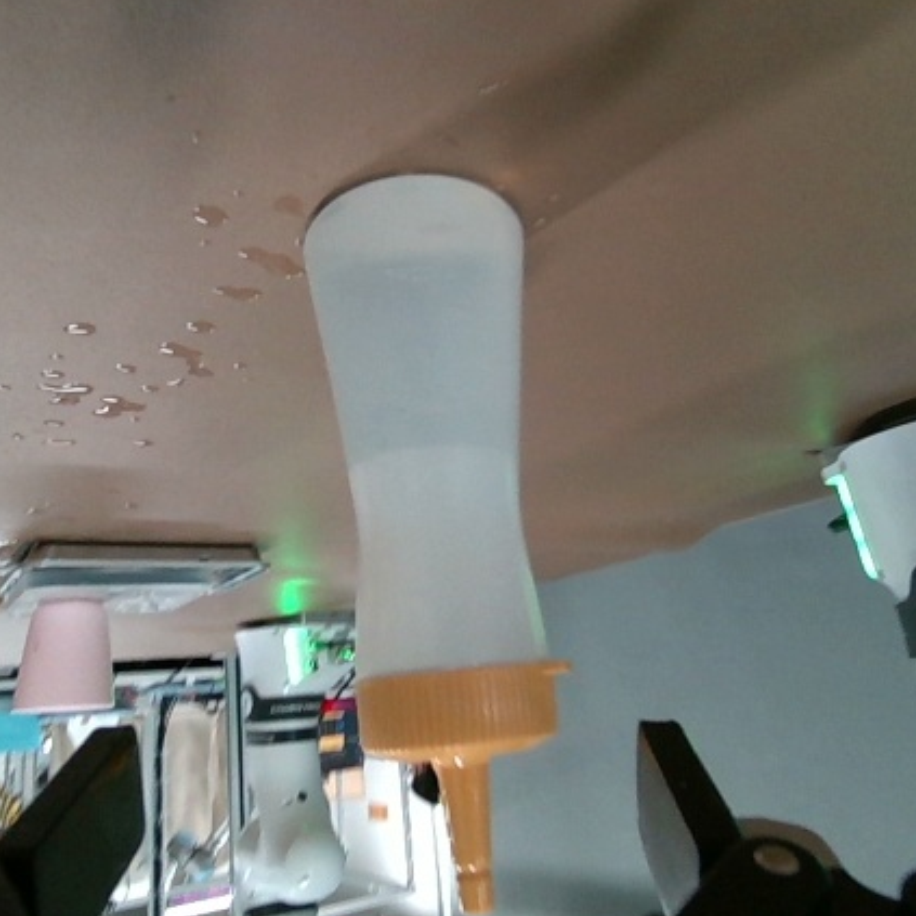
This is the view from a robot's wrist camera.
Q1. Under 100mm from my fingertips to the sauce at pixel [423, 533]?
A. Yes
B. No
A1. A

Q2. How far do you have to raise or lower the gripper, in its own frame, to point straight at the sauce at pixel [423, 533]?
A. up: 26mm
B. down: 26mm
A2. A

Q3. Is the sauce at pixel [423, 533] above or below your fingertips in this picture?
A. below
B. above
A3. B

